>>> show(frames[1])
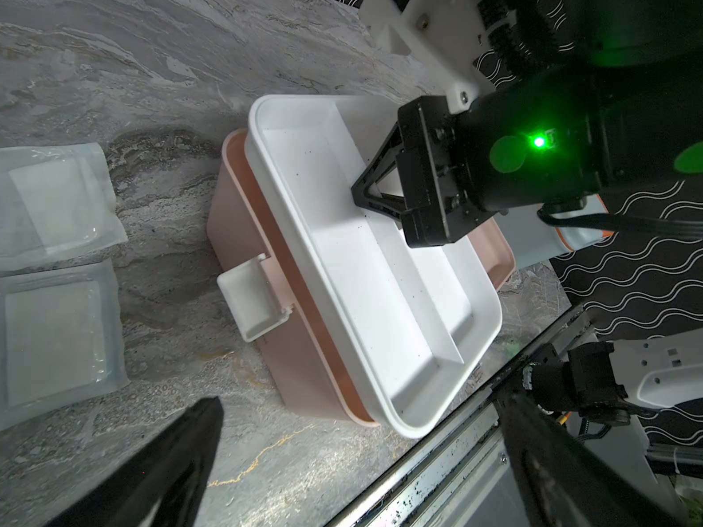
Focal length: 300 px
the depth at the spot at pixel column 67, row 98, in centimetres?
28.9
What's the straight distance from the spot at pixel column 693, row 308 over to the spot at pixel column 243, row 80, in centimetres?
82.7
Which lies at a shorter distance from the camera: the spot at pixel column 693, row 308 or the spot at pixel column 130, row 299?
spot at pixel column 130, row 299
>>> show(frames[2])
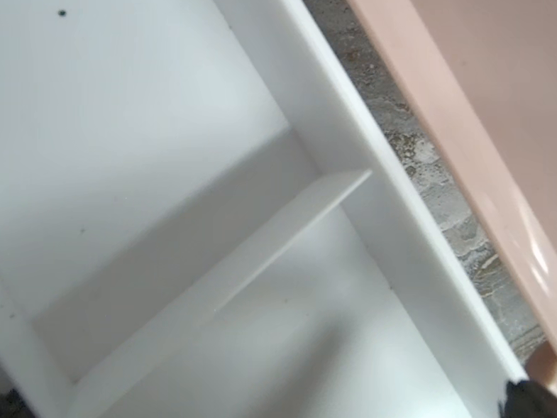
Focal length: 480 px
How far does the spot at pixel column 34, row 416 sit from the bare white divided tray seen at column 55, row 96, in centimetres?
5.9
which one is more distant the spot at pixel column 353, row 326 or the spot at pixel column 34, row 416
spot at pixel column 353, row 326
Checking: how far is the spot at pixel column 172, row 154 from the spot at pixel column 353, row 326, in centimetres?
6.2
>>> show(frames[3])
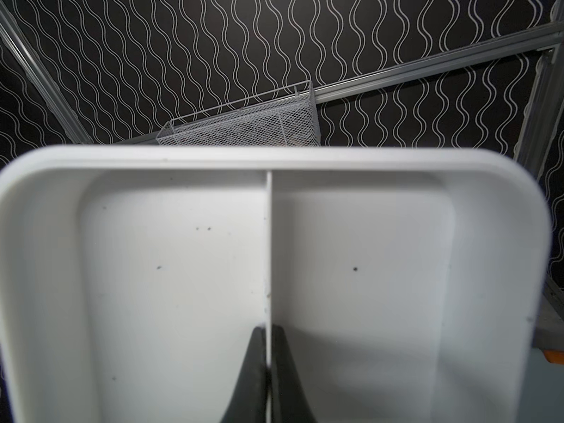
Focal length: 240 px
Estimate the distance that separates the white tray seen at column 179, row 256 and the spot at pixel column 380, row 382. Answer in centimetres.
9.9
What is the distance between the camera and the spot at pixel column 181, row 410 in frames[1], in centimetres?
25.7
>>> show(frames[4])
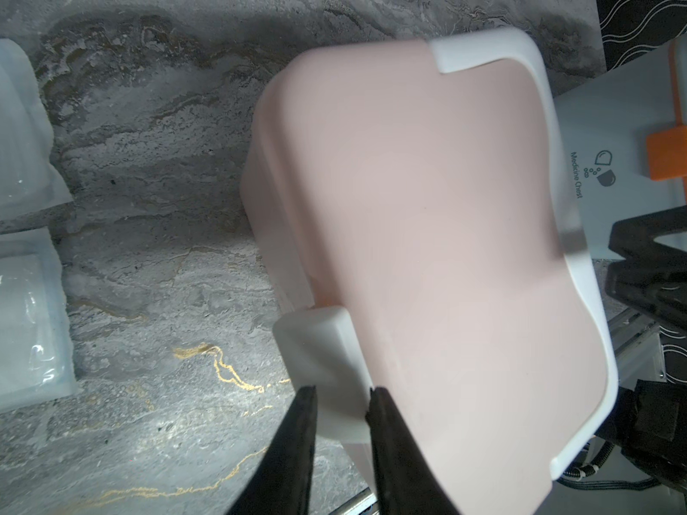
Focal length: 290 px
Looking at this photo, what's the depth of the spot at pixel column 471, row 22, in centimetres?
33.8
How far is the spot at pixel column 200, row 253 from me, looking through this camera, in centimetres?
21.6
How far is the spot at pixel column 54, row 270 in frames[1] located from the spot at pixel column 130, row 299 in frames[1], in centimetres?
5.5
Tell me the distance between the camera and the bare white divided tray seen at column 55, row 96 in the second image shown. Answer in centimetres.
9.9
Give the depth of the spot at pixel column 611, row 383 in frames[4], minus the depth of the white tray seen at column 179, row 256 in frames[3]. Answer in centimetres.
7.9
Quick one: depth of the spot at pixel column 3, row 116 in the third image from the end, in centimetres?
9.7
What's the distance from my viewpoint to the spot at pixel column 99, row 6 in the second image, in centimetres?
10.1
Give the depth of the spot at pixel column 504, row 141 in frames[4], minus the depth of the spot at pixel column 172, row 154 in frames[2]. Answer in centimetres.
2.6
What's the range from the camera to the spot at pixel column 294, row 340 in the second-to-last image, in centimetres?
10.0
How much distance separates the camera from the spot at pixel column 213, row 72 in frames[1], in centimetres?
37.6
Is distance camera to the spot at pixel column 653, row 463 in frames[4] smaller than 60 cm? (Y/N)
Y
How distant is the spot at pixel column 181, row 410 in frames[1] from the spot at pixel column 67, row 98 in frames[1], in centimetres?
29.3
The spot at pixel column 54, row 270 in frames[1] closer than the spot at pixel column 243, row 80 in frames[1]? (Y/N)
Y
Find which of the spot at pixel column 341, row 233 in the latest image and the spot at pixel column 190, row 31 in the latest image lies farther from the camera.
spot at pixel column 190, row 31 in the latest image
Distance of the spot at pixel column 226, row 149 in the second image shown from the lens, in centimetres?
11.4
